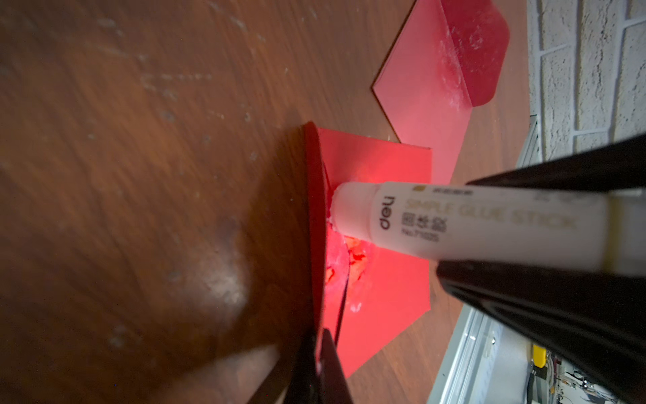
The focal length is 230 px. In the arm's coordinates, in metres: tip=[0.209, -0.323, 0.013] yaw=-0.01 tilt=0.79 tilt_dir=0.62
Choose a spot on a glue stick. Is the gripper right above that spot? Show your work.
Glue stick: at (555, 229)
Spot straight below the gripper: (312, 332)
Error right in the picture ≈ 0.016 m
Error up in the picture ≈ 0.047 m
Picture right, in the arm's axes = (cos(yaw), sin(yaw)) = (cos(-0.01), sin(-0.01)) = (1.000, -0.010)
Picture up, in the arm's axes = (-sin(yaw), cos(yaw)) = (0.010, 1.000)
Move = error right × picture right + error up × picture up = 0.016 × (1.000, -0.010) + 0.047 × (0.010, 1.000) = (0.016, 0.047) m
Goal = tip + move = (0.209, -0.323) + (0.016, 0.047) = (0.225, -0.276) m
Length of the move = √(0.016² + 0.047²) = 0.050 m
Lined up (within 0.02 m)? 0.050 ≥ 0.02, so no
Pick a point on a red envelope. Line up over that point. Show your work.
Red envelope: at (387, 295)
Spot straight below the gripper: (312, 332)
Error right in the picture ≈ 0.052 m
Error up in the picture ≈ 0.003 m
Picture right, in the arm's axes = (cos(yaw), sin(yaw)) = (cos(-0.01), sin(-0.01)) = (1.000, -0.010)
Picture up, in the arm's axes = (-sin(yaw), cos(yaw)) = (0.010, 1.000)
Move = error right × picture right + error up × picture up = 0.052 × (1.000, -0.010) + 0.003 × (0.010, 1.000) = (0.052, 0.002) m
Goal = tip + move = (0.209, -0.323) + (0.052, 0.002) = (0.261, -0.321) m
Length of the move = √(0.052² + 0.002²) = 0.052 m
Lined up to begin with (within 0.02 m)? 0.052 ≥ 0.02, so no
